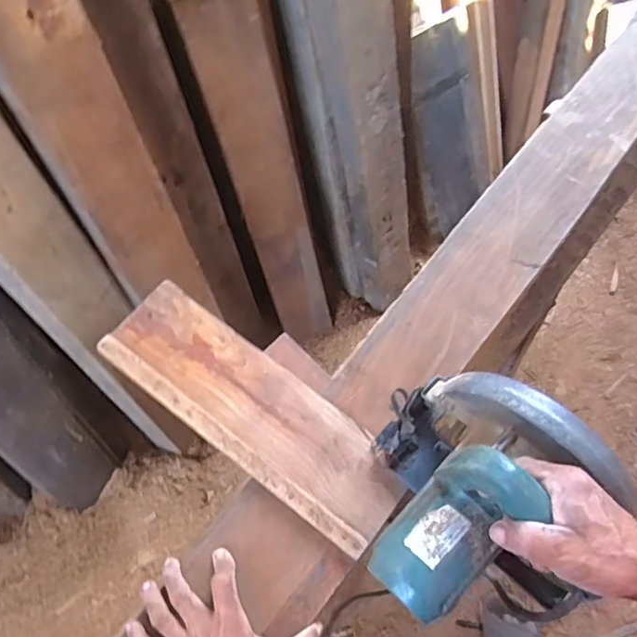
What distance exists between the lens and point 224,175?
1017 mm

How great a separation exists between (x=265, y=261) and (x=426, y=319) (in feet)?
1.688

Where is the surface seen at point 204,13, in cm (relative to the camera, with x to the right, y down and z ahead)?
(-14.7, -40.0, 80.2)

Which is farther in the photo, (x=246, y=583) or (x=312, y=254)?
(x=312, y=254)

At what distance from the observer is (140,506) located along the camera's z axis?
115.2 centimetres

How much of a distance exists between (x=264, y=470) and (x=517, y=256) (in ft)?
1.329

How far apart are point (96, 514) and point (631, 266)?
4.438 ft

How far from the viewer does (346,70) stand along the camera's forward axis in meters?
0.869

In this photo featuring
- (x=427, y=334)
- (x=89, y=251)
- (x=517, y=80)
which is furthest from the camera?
(x=517, y=80)

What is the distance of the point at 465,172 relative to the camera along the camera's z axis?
4.118 ft

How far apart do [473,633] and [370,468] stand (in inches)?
31.16

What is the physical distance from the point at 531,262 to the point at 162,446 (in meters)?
0.836

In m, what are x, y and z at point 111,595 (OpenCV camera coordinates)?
(-0.381, 0.515, 1.035)

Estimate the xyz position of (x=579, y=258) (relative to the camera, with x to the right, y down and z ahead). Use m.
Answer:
(0.390, -0.090, 0.815)

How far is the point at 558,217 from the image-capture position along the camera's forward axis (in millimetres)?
710

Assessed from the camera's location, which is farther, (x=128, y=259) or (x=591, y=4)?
(x=591, y=4)

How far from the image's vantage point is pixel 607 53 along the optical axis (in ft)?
2.668

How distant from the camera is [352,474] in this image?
0.606 metres

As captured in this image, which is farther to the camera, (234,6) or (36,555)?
(36,555)

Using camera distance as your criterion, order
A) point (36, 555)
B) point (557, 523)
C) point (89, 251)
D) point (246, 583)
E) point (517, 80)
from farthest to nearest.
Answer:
point (517, 80)
point (36, 555)
point (89, 251)
point (246, 583)
point (557, 523)

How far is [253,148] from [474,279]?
1.487ft

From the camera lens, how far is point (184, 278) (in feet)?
2.995

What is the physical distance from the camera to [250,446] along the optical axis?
630 mm
